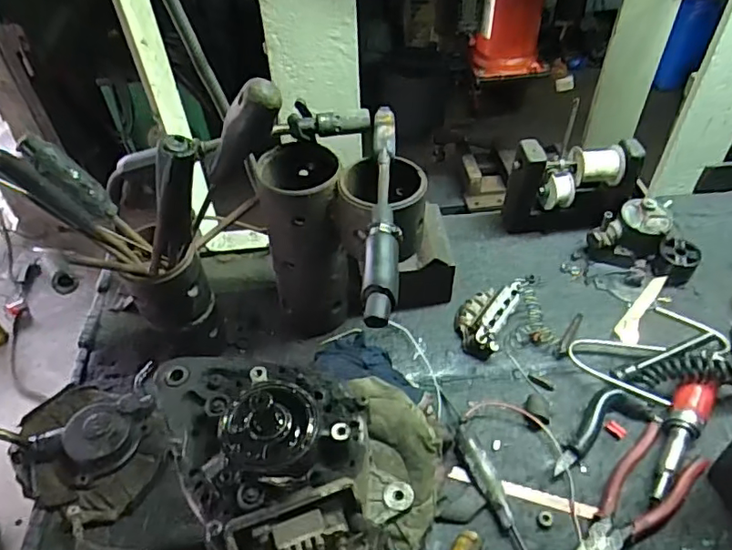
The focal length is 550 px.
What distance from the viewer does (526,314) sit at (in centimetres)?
70.7

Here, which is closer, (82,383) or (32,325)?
(82,383)

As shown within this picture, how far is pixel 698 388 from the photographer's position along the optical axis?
0.616 m

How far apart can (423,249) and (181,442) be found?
40.1cm

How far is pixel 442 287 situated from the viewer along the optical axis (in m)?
0.734

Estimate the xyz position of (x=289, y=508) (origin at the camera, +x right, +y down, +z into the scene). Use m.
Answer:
(-0.045, 0.139, 0.330)

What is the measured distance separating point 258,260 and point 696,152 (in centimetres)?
79.0

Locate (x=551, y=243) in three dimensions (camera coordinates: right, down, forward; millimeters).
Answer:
(276, -47, 824)

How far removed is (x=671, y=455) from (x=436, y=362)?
0.268m

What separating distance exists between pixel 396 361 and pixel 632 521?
0.984 feet

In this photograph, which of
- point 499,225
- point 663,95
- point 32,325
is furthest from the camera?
point 32,325

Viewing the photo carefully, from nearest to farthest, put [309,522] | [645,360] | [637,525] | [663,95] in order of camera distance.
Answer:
[309,522] < [637,525] < [645,360] < [663,95]

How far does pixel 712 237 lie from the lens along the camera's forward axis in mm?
834

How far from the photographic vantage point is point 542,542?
1.812 ft

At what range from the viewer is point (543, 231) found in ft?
2.736

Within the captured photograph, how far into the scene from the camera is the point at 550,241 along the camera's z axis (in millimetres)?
827

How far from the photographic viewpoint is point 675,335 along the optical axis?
68.2 centimetres

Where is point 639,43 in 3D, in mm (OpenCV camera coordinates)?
(569, -482, 1153)

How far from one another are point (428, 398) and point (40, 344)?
1.789m

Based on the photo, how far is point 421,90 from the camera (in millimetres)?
2704

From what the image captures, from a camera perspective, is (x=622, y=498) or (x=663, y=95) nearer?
(x=622, y=498)

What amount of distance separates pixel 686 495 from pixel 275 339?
493 mm

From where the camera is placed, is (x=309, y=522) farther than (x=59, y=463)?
No
